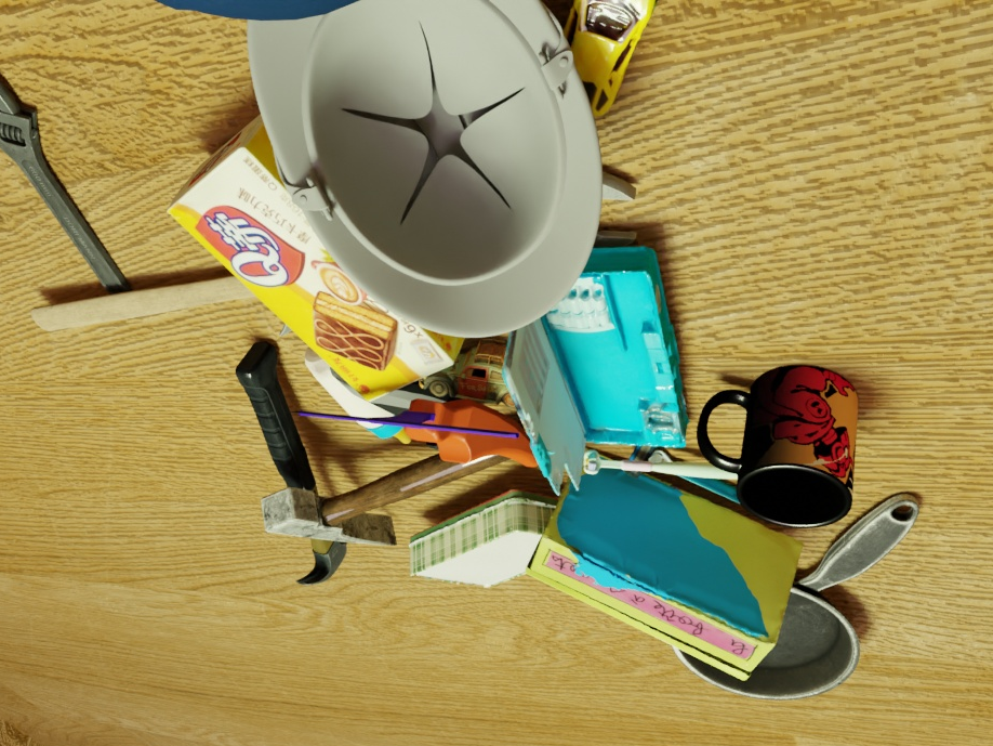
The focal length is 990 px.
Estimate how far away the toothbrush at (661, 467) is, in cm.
88.5
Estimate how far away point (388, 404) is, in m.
0.869
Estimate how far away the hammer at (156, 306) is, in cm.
93.3
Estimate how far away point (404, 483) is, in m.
0.992
